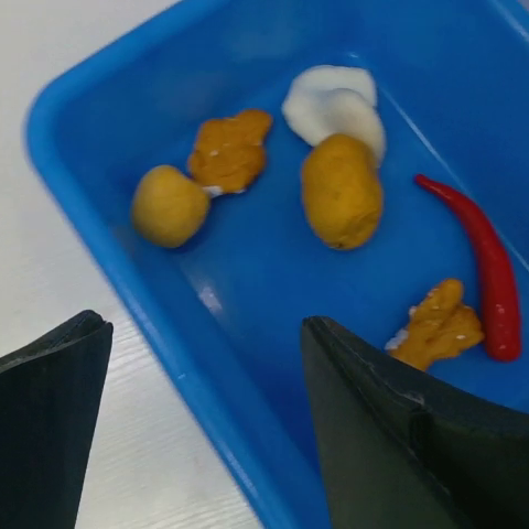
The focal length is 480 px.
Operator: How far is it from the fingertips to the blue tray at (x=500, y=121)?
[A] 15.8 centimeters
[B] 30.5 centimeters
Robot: B
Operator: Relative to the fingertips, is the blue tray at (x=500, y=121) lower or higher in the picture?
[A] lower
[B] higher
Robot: B
